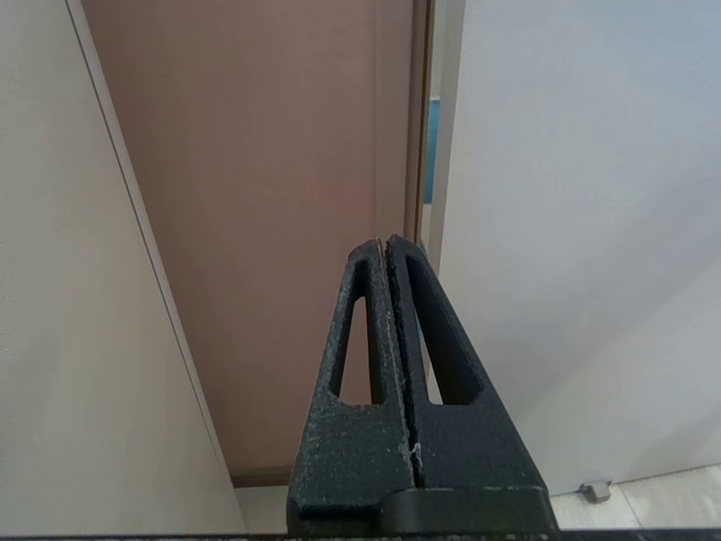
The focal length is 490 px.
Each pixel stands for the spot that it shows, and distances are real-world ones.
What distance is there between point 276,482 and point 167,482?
0.450 meters

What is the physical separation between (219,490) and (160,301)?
292 mm

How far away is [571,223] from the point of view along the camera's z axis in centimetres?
50.4

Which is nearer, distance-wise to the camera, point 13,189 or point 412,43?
point 13,189

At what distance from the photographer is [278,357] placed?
0.697 meters

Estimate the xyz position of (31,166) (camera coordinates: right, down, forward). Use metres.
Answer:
(-0.188, -0.059, 0.269)

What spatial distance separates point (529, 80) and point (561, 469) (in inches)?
26.04

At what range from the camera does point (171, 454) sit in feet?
1.468

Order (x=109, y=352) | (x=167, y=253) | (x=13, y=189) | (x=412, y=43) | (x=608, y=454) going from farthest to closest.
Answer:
1. (x=608, y=454)
2. (x=167, y=253)
3. (x=412, y=43)
4. (x=109, y=352)
5. (x=13, y=189)

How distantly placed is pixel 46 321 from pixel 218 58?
30.2 cm

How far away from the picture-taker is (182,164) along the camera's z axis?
0.514 metres

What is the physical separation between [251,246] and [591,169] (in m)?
0.374

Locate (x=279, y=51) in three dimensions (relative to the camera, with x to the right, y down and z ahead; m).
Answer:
(-0.078, -0.209, 0.464)

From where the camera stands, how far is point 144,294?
409 mm

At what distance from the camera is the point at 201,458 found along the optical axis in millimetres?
530

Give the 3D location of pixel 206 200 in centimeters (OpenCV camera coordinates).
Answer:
(-17.3, -7.8, 54.1)

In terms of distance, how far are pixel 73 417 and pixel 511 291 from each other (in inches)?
17.13

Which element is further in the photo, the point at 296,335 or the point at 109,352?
the point at 296,335

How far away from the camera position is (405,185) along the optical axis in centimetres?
53.2

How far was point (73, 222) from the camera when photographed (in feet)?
1.009

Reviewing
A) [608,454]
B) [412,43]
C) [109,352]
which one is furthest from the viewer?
[608,454]

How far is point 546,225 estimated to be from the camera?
0.500 m

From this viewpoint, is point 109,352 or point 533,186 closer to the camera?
point 109,352
